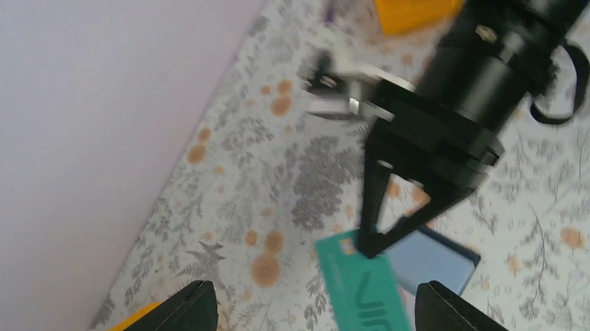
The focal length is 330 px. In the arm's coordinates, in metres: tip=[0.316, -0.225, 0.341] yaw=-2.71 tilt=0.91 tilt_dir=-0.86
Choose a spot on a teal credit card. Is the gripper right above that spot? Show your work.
Teal credit card: at (370, 301)
Spot straight below the gripper: (387, 314)
Offset right in the picture ≈ -0.011 m
Offset up in the picture ≈ 0.008 m
Picture right, in the arm's axes = (cos(yaw), sin(yaw)) = (cos(-2.71), sin(-2.71)) = (-0.908, -0.418)
Picture up, in the arm's axes = (-sin(yaw), cos(yaw)) = (0.418, -0.908)
Move = offset right × picture right + offset up × picture up = -0.011 × (-0.908, -0.418) + 0.008 × (0.418, -0.908) = (0.013, -0.003) m
Target = tip + move = (0.316, -0.225) + (0.013, -0.003) = (0.329, -0.228) m
Distance to move = √(0.013² + (-0.003)²) = 0.013 m
Lined up (within 0.02 m)? 0.013 < 0.02, so yes
